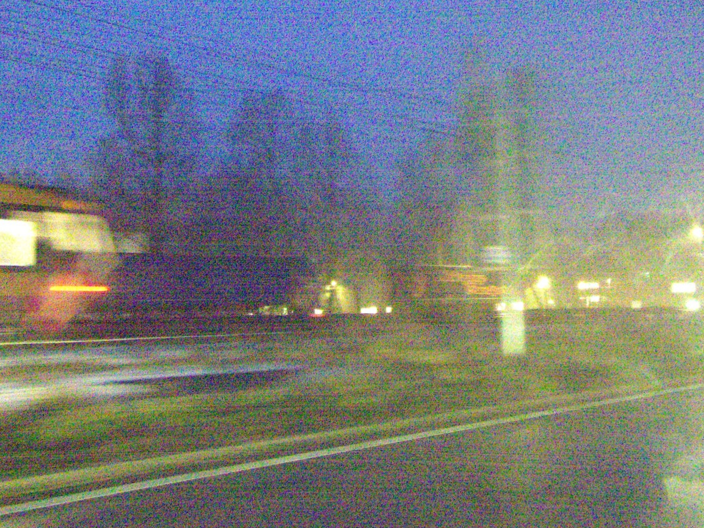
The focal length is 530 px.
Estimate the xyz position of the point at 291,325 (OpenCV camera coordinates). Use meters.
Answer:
(-1.29, 1.24, 11.02)

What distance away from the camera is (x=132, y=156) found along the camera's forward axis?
37.5 meters

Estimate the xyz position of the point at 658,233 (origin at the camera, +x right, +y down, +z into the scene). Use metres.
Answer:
(10.72, -1.02, 19.91)

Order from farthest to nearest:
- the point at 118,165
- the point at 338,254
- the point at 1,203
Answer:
the point at 338,254 → the point at 118,165 → the point at 1,203

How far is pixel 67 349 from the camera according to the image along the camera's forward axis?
754 centimetres

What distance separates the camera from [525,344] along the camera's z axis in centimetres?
1072

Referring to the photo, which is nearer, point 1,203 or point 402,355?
point 402,355

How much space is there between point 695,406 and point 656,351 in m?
4.38

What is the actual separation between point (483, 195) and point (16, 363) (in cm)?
855

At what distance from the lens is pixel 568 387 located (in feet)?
24.6

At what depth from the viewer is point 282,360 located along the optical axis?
28.4ft

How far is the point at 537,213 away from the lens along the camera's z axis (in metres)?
9.75

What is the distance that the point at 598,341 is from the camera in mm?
11484

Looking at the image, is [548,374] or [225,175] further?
[225,175]

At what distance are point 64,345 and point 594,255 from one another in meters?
18.8

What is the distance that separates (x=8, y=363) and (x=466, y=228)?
8396 mm

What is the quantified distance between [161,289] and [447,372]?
24079 millimetres

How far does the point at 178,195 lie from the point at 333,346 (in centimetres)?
3455

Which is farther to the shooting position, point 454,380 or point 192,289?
point 192,289

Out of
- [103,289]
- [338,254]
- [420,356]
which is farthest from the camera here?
[338,254]

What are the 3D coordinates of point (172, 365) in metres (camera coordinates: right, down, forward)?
(-2.75, 1.50, 7.76)

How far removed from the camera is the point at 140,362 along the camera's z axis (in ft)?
25.9

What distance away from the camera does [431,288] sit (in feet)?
135
